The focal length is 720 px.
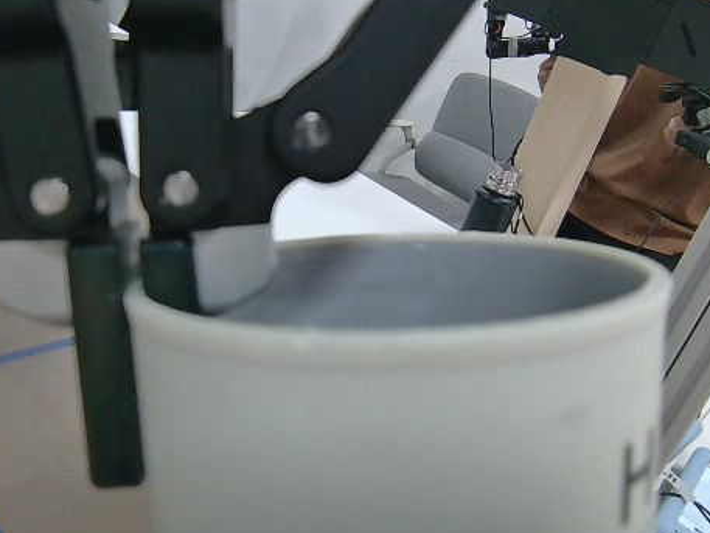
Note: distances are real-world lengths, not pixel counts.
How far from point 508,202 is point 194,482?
1.102 metres

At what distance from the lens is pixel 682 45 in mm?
1065

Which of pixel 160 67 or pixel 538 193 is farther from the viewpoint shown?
pixel 538 193

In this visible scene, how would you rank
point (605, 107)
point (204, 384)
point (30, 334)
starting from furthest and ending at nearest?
point (605, 107) > point (30, 334) > point (204, 384)

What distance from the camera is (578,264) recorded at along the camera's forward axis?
116mm

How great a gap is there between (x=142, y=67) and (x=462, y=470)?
0.067 meters

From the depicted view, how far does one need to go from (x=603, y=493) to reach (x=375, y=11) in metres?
0.070

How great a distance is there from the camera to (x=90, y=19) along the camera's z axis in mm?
106

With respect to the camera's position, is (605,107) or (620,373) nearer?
(620,373)

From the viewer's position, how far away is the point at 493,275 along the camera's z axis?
12.5cm

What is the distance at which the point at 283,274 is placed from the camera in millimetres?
129

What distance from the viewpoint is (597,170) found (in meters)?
1.542

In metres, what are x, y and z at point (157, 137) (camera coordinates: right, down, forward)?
(-0.028, -0.018, 0.099)

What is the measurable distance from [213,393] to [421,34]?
55 millimetres

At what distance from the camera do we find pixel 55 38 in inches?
3.73

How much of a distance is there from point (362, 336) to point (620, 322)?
3.2 cm

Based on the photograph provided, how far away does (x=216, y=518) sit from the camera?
91 mm

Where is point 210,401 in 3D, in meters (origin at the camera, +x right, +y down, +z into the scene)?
(-0.017, 0.016, 0.086)

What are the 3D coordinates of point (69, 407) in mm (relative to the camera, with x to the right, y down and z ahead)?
(-227, 112, 566)

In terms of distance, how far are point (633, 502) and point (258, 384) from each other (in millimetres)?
53

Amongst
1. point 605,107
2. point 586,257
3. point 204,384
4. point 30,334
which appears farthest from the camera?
point 605,107

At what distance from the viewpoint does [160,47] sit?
97 millimetres
